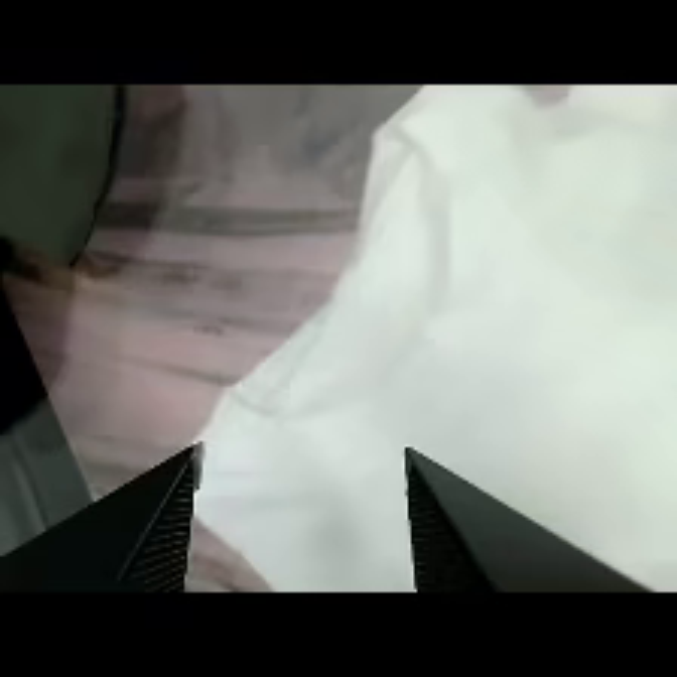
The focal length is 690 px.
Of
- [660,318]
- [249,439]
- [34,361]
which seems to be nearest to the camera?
[660,318]

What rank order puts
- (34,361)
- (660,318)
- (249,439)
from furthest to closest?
(34,361) > (249,439) > (660,318)

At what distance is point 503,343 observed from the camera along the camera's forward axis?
0.911 ft

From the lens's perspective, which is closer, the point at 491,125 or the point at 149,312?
the point at 491,125

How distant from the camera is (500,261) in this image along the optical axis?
287mm

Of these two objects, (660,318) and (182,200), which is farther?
(182,200)

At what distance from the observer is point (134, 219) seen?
18.33 inches

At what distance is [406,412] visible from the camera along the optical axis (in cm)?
30.1

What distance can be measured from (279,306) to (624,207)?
0.558 feet

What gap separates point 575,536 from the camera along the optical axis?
244 millimetres

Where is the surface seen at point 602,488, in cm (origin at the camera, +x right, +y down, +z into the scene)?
(10.8, 3.9, 24.2)

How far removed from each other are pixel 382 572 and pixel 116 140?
0.36 meters

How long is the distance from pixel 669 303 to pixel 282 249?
0.19 meters

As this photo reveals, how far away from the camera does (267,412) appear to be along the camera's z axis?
0.35 metres

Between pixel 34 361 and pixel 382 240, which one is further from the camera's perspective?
pixel 34 361

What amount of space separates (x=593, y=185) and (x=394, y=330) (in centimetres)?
9.9

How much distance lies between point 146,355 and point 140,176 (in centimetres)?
13.0

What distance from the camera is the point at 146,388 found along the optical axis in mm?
421

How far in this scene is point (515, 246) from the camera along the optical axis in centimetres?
28.4

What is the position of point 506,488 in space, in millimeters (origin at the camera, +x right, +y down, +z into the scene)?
(81, 43, 264)

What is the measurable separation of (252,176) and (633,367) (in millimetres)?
240

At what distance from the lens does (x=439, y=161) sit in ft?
1.05

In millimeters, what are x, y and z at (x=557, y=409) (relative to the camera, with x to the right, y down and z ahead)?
(98, 12, 257)
